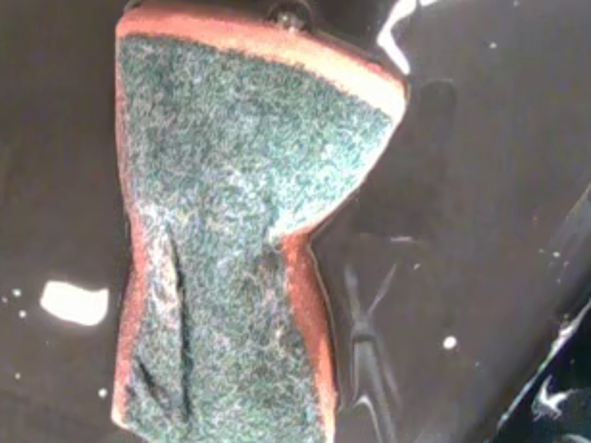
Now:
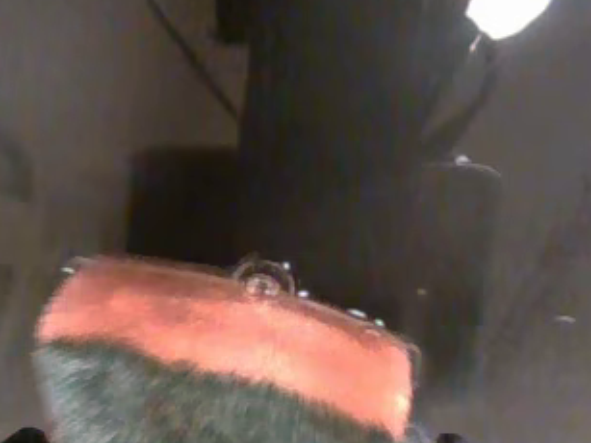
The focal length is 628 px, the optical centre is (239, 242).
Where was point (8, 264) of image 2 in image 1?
[74, 11]
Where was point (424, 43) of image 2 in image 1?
out of view
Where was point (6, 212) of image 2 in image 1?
out of view
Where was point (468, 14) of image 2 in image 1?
out of view
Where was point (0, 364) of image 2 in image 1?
[61, 107]
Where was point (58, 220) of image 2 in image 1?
out of view
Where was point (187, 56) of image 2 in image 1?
out of view
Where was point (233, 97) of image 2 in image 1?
out of view
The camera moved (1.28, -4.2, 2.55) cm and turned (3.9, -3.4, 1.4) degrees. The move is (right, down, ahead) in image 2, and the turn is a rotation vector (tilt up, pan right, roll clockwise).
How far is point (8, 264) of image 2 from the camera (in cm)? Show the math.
In image 1: (74, 11)
Lens distortion: small
Corrected for the turn = (74, 11) rotated by (-3.9, 3.4, -1.4) degrees = (112, 65)
Parallax in y = 65 − 264 = -199 px
Pixels from centre = 65 − 242 = -177 px
Depth = (focal length × move down − pixels from centre × move ahead) / parallax = (628 × (-4.2) − (-177) × 2.55) / (-199) = (-2637.6 − (-451.35)) / (-199) = -2186.25 / (-199) = 11.0 cm
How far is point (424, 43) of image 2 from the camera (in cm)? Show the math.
In image 1: out of view, so can't triangulate
Depth ≈ 8.9 cm
